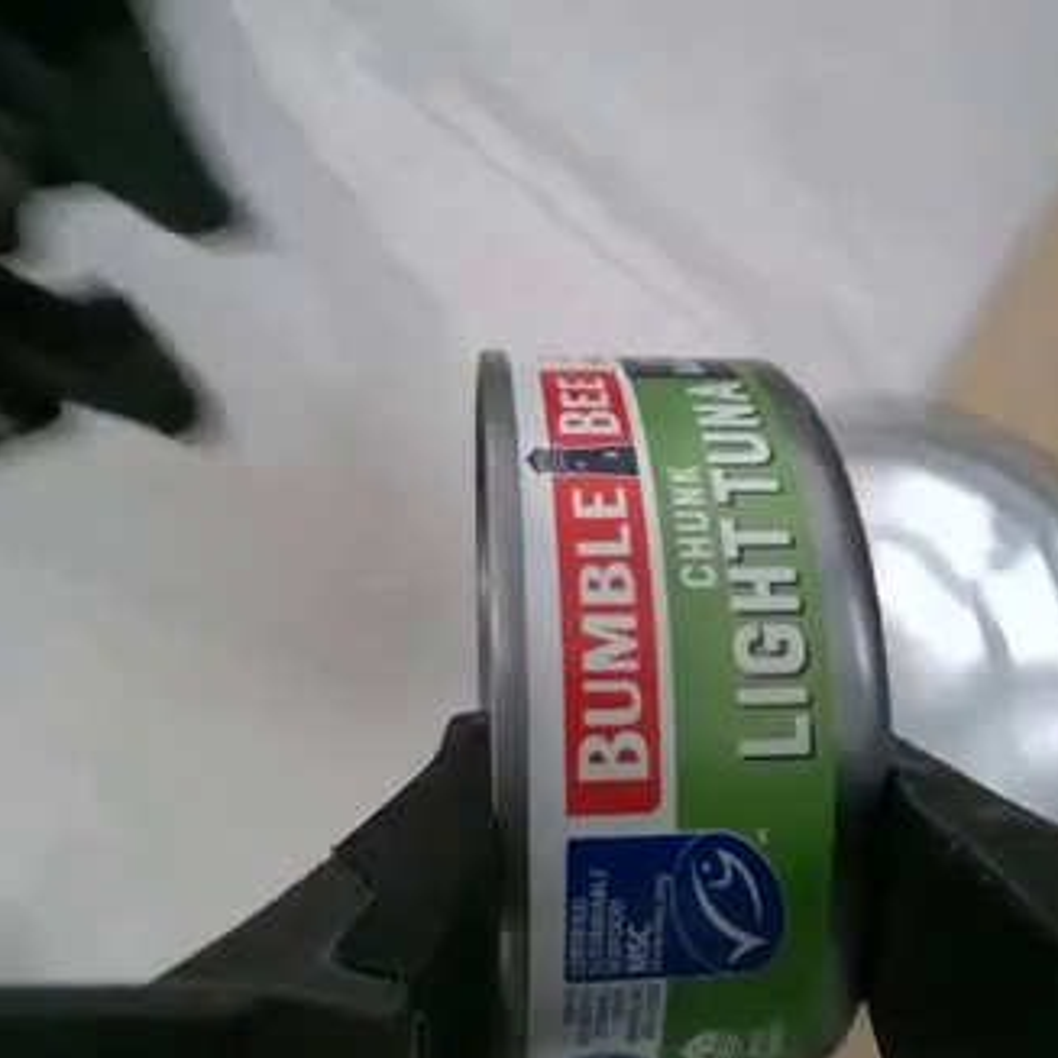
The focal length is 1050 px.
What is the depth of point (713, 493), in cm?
9.7
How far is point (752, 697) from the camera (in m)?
0.090
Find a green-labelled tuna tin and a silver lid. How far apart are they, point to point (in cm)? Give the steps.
Green-labelled tuna tin: at (681, 603), depth ≈ 9.1 cm
Silver lid: at (1020, 619), depth ≈ 16.2 cm
Offset across the image ≈ 6.0 cm
Depth offset = 16.2 − 9.1 = 7.1 cm
Distance = √(offset across the image² + depth offset²) = √(6.0² + 7.1²) = 9.3 cm
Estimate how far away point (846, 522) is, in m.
0.098
